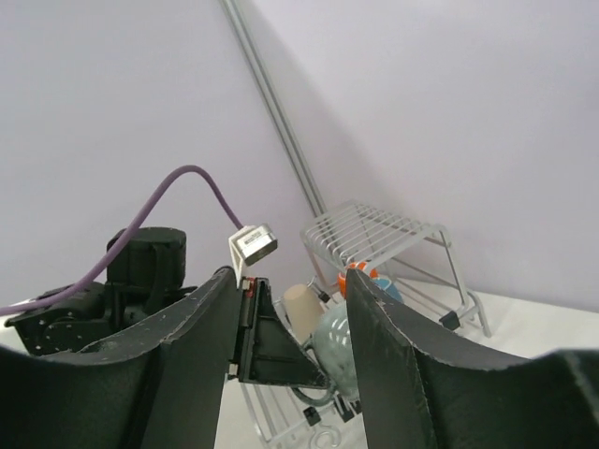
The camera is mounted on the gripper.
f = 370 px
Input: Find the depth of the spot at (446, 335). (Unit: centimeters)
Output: 8.4
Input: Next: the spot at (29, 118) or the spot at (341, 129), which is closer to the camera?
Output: spot at (29, 118)
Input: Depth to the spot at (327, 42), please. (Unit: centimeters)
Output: 73.1
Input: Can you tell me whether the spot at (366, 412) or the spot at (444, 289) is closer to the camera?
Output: spot at (366, 412)
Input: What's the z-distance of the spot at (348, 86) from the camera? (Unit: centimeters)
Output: 74.6
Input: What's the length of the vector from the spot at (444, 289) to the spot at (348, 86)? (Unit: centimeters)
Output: 47.8
